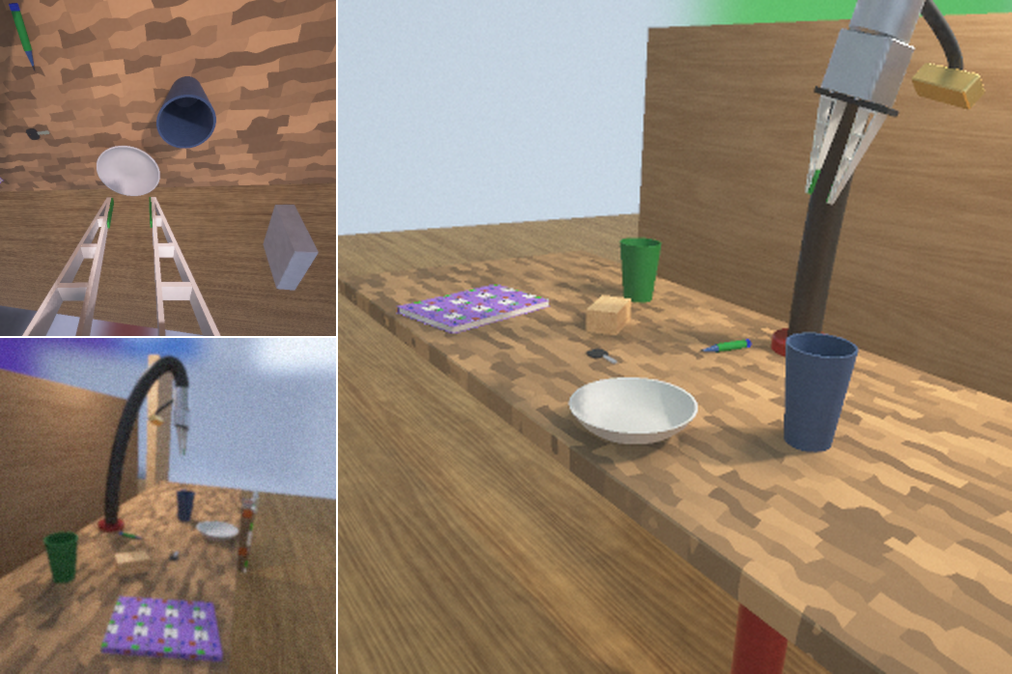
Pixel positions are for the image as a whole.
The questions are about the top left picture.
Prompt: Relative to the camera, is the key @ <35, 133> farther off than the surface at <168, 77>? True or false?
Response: True

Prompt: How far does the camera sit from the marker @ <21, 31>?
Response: ~11.4 in

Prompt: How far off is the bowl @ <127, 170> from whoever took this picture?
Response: ~17.9 in

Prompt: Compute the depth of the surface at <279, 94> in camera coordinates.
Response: ~13.7 in

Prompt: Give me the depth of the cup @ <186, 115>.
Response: ~13.5 in

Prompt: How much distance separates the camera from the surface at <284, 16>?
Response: ~11.3 in

